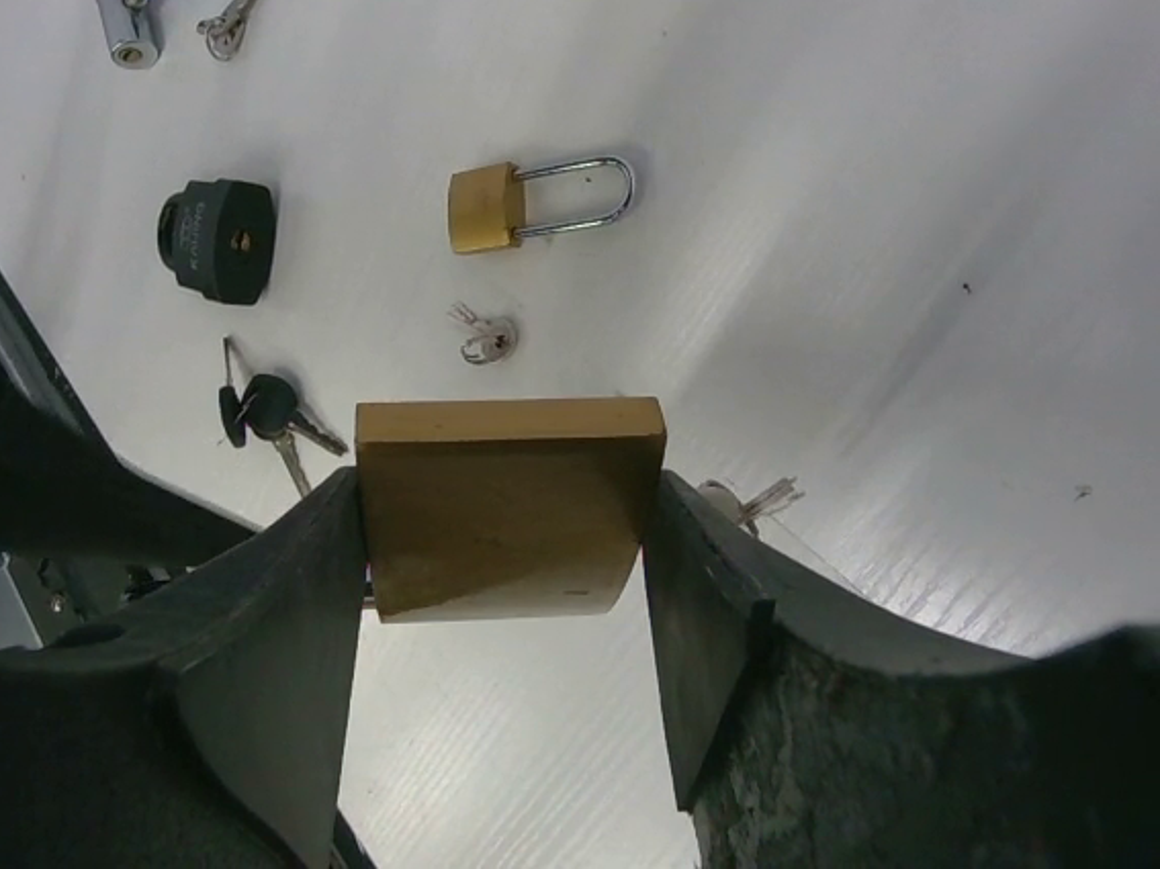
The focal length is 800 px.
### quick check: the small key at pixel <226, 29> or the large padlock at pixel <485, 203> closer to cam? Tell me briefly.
The large padlock, by the look of it.

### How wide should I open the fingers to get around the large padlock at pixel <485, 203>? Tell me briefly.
1.0in

